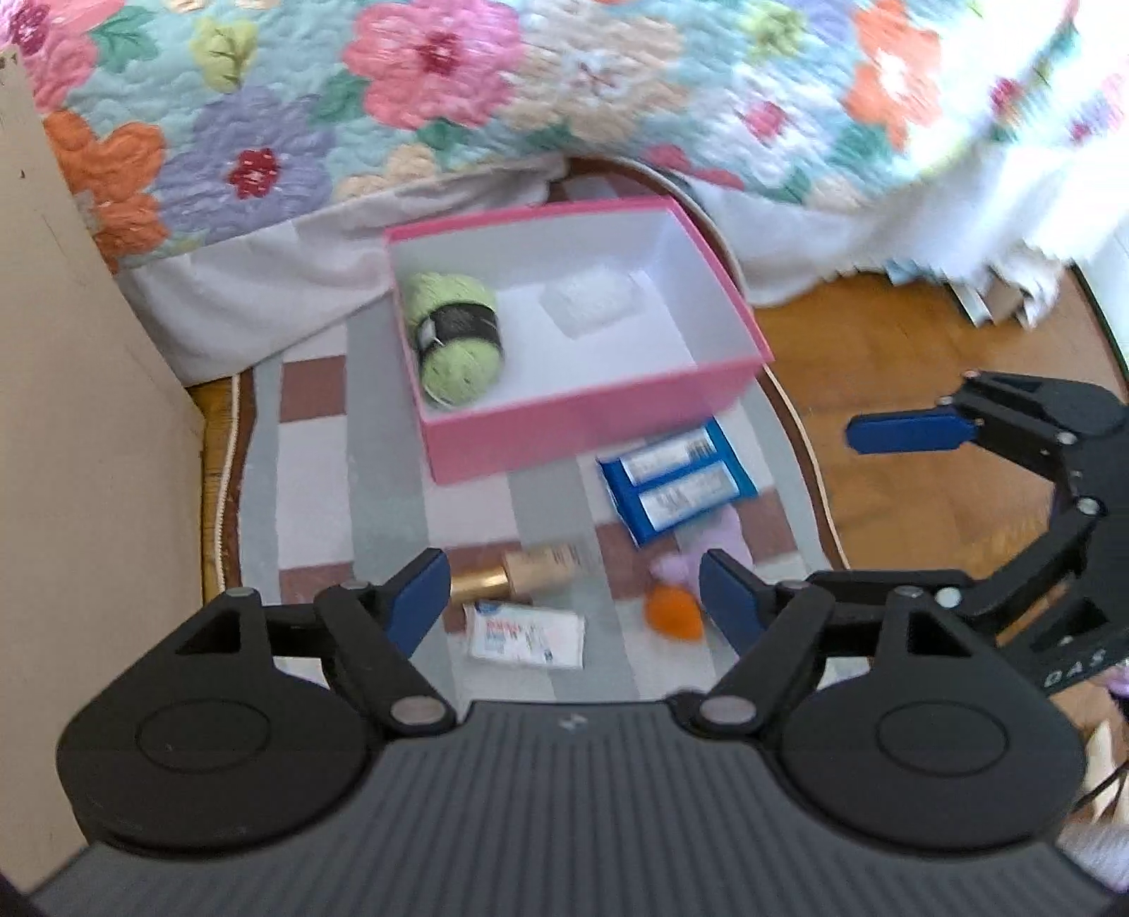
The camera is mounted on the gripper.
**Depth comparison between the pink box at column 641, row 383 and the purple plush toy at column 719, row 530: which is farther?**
The purple plush toy.

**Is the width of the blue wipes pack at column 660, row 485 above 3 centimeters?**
Yep.

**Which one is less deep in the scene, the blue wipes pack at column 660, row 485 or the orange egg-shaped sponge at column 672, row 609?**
The orange egg-shaped sponge.

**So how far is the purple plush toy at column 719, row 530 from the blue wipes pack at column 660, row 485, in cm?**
6.3 centimeters.

